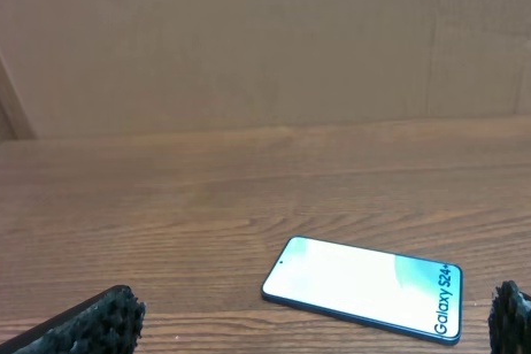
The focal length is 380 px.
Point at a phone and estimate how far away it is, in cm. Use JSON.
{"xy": [384, 290], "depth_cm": 29.9}
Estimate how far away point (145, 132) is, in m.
0.627
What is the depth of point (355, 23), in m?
0.546
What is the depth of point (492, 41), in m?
0.559
